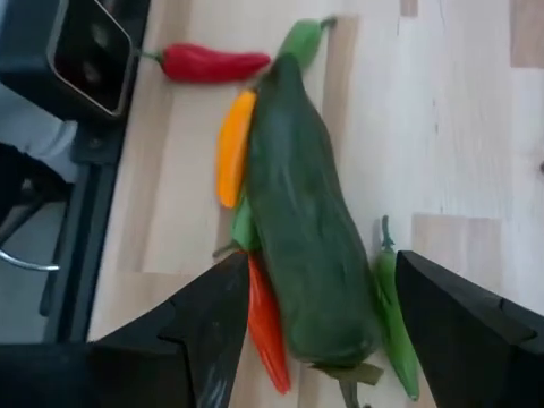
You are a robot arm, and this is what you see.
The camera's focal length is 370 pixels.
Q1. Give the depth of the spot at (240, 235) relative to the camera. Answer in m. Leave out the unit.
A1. 0.156

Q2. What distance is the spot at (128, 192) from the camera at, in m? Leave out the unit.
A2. 0.182

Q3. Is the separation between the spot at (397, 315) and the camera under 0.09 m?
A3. no

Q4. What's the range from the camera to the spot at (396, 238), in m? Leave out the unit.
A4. 0.159

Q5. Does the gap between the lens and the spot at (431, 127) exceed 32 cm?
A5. no

